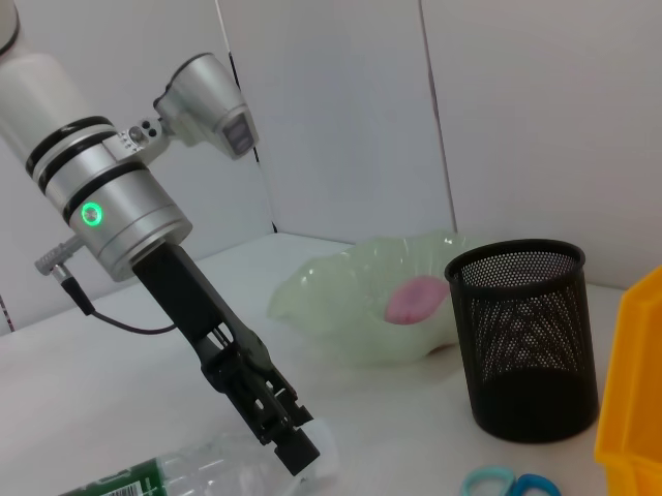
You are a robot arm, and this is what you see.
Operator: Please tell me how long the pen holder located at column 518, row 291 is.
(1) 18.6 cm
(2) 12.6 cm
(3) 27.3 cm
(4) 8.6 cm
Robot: 2
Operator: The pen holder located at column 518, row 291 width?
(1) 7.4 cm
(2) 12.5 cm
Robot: 1
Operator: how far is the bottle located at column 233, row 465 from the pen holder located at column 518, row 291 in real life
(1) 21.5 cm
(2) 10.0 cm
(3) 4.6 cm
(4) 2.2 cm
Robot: 1
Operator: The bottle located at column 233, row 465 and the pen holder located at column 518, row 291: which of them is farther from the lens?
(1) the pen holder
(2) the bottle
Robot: 2
